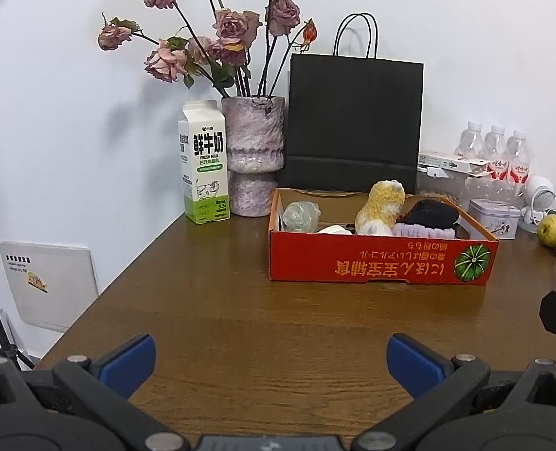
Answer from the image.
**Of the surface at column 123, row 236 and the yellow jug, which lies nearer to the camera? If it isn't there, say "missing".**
missing

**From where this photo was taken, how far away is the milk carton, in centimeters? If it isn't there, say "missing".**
66.1 cm

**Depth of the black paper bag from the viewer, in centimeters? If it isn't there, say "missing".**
65.6 cm

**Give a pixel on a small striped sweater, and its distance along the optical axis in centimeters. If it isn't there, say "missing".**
missing

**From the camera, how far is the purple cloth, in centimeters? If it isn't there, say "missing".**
50.0 cm

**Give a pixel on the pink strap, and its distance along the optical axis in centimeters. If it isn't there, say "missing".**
missing

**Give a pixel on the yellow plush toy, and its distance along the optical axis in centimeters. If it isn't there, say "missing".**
column 380, row 210, 52.6 cm

